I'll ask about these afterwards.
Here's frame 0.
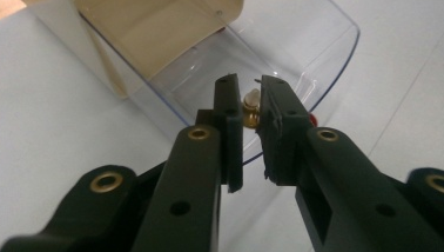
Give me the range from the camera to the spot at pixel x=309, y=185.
around 3.1 in
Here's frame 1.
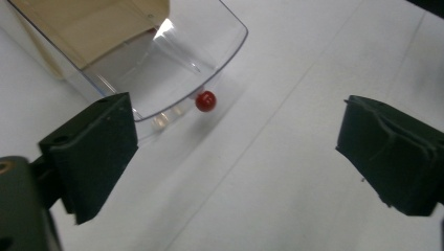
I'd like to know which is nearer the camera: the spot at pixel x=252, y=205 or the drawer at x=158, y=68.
the spot at pixel x=252, y=205
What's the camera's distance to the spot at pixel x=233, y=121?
around 8.3 in
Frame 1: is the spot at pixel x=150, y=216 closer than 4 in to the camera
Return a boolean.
false
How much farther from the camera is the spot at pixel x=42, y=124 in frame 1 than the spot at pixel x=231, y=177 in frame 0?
3.4 in
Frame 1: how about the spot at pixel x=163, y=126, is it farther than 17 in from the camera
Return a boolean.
false
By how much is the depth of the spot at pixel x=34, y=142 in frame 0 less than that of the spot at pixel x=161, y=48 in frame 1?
2.5 in
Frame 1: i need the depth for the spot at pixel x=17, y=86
around 7.4 in
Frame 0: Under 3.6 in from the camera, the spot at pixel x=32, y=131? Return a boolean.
false
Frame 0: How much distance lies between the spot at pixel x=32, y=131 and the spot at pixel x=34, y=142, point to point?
around 0.3 in
